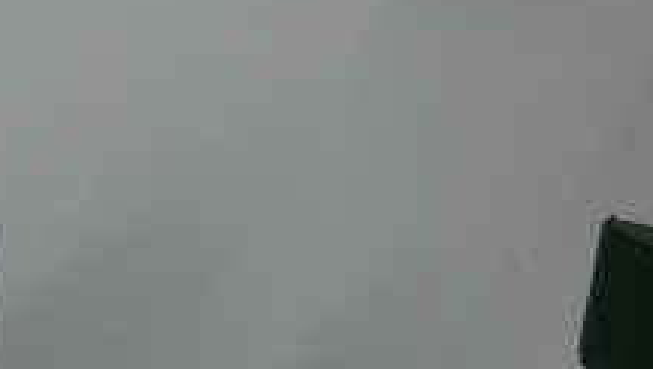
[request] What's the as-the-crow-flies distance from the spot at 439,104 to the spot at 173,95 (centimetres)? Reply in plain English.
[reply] Measured in 3D, the distance from the spot at 439,104 to the spot at 173,95 is 10.3 cm.
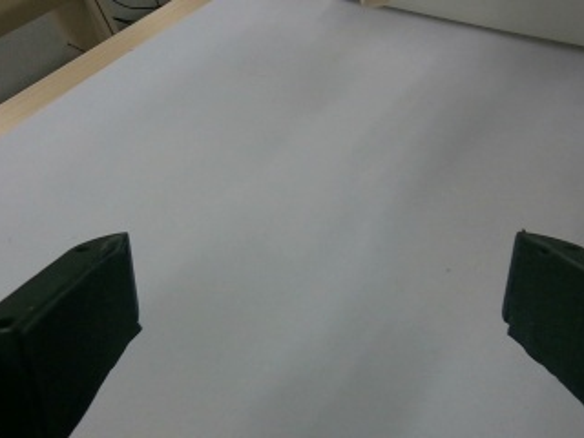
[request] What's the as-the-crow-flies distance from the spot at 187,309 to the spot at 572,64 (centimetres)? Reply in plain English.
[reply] Measured in 3D, the distance from the spot at 187,309 to the spot at 572,64 is 30.6 cm.
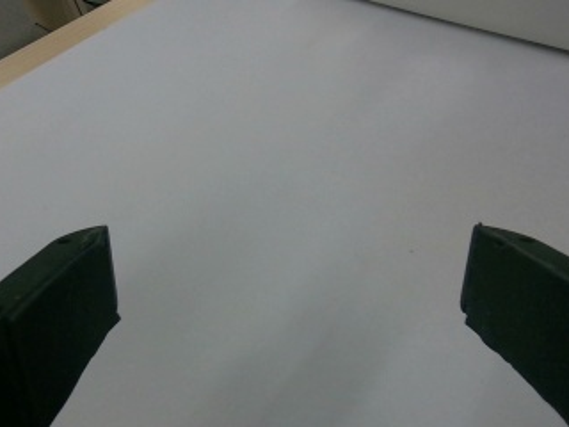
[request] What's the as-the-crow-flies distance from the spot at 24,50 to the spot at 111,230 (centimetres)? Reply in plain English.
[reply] Measured in 3D, the distance from the spot at 24,50 to the spot at 111,230 is 29.1 cm.
